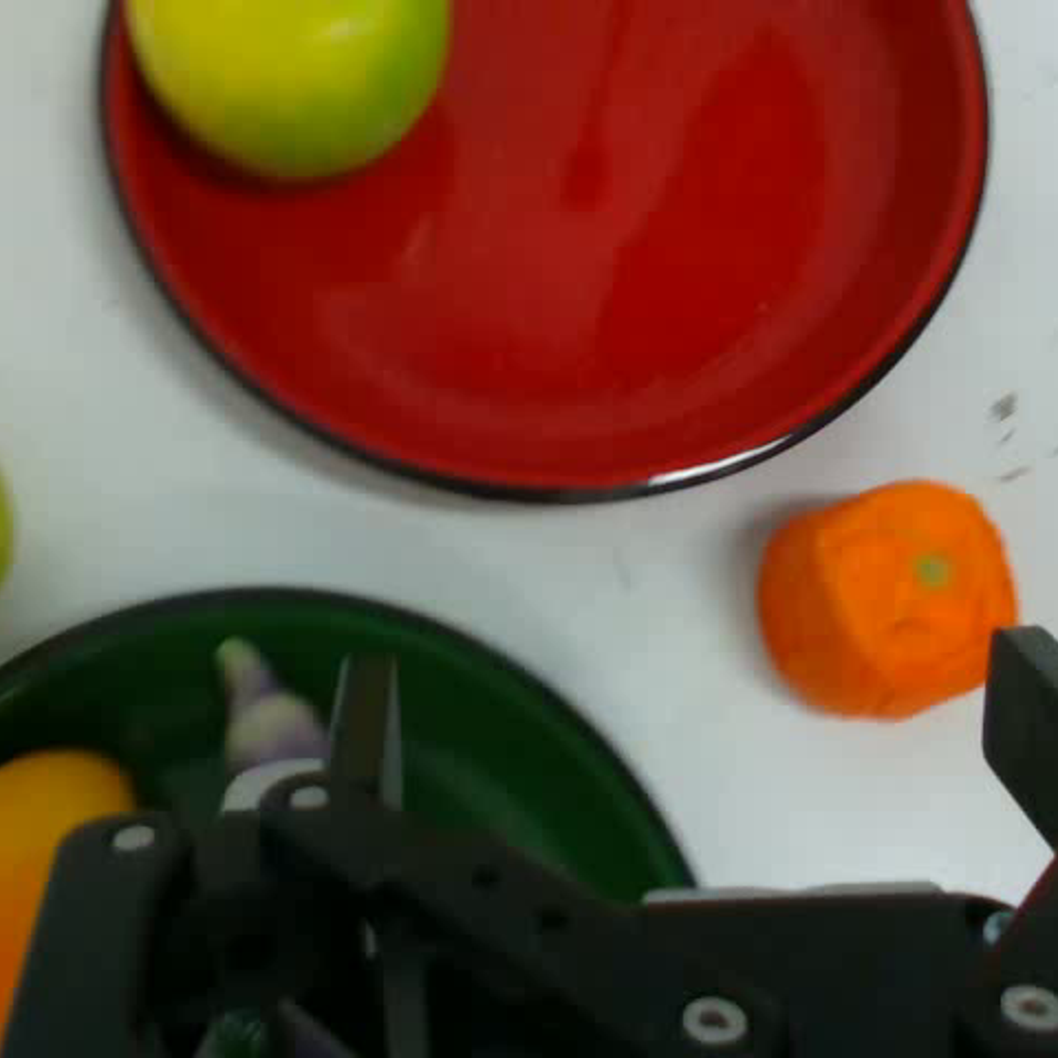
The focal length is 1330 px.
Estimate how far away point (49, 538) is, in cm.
37.4
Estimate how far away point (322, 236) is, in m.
0.390
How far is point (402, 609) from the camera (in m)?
0.354
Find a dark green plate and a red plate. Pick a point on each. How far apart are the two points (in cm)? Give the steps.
Dark green plate: at (503, 759), depth ≈ 35.1 cm
Red plate: at (664, 225), depth ≈ 39.7 cm
Difference in the image plane ≈ 15.9 cm
Depth difference = 39.7 − 35.1 = 4.6 cm
Distance = √(difference in the image plane² + depth difference²) = √(15.9² + 4.6²) = 16.6 cm
